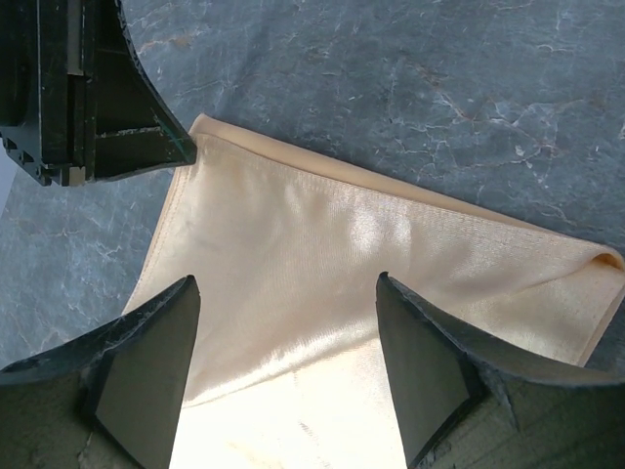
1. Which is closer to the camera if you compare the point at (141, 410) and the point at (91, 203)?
the point at (141, 410)
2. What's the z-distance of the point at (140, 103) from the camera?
21.3 centimeters
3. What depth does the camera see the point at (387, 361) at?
13.4 centimeters
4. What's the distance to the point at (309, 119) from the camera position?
23.3 centimeters
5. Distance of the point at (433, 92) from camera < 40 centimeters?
yes
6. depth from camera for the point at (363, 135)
21.2 centimeters
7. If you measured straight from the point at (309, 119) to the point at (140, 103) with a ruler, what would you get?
8.9 centimeters
